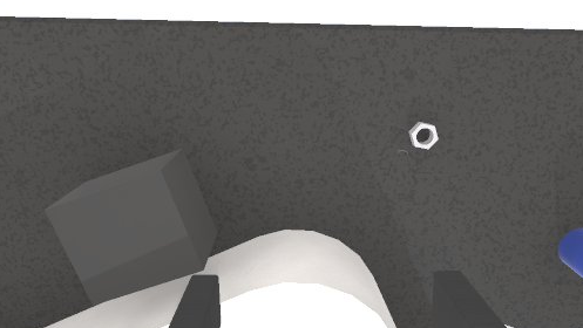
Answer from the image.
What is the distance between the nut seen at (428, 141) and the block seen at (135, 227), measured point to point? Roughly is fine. 12 cm
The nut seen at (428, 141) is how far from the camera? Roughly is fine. 20 cm
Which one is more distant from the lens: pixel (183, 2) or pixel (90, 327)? pixel (183, 2)
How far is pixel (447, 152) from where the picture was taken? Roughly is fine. 20 cm
